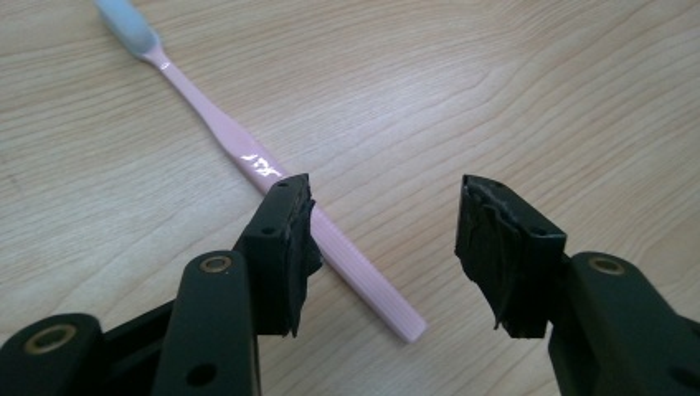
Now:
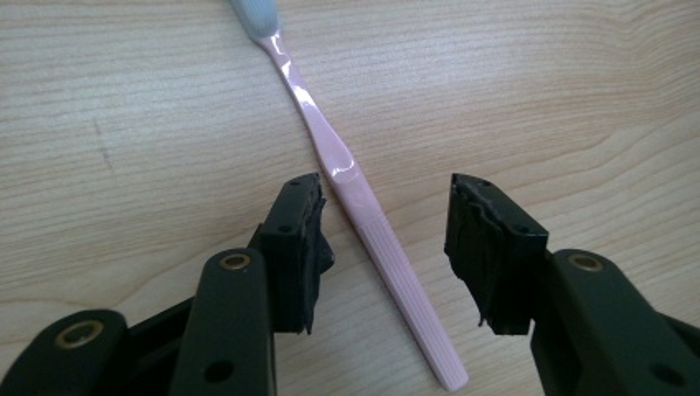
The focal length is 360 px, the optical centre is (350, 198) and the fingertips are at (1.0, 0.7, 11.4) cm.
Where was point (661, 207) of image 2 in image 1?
[562, 124]
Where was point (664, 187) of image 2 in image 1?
[558, 106]
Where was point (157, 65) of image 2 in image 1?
[53, 95]
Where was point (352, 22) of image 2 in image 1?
[226, 29]
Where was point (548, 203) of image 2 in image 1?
[454, 141]
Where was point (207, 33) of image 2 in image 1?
[96, 62]
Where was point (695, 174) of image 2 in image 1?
[581, 90]
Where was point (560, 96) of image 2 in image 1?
[430, 50]
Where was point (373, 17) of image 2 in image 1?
[243, 22]
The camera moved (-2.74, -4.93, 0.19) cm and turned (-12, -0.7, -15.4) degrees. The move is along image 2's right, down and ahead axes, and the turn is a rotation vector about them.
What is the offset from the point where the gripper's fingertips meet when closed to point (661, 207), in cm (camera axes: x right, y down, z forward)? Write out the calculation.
In image 1: (562, 124)
Lens distortion: small
Corrected for the turn = (562, 124) rotated by (12, 0.7, 15.4) degrees = (602, 106)
Disparity in y = 106 - 207 = -101 px
Pixels from centre = 106 - 198 = -92 px
Depth = (focal length * move down - pixels from centre * move ahead) / disparity = (360 * (-4.93) - (-92) * 0.19) / (-101) = (-1774.8 - (-17.48)) / (-101) = -1757.32 / (-101) = 17.4 cm
Right of the camera ~ 15.2 cm
Down from the camera ~ 0.4 cm
From the fingertips = (right, down, depth) - fingertips = (15.2, 0.4, 17.4) - (1.0, 0.7, 11.4) = (14.2, -0.3, 6.0) cm
Between the fingers? no
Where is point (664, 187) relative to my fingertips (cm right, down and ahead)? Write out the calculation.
In image 1: (558, 106)
Lens distortion: small
Corrected for the turn = (558, 106) rotated by (12, 0.7, 15.4) degrees = (606, 86)
Disparity in y = 86 - 187 = -101 px
Pixels from centre = 86 - 198 = -112 px
Depth = (focal length * move down - pixels from centre * move ahead) / disparity = (360 * (-4.93) - (-112) * 0.19) / (-101) = (-1774.8 - (-21.28)) / (-101) = -1753.52 / (-101) = 17.4 cm
Right of the camera ~ 15.4 cm
Down from the camera ~ -0.5 cm
From the fingertips = (right, down, depth) - fingertips = (15.4, -0.5, 17.4) - (1.0, 0.7, 11.4) = (14.4, -1.2, 6.0) cm
Between the fingers? no
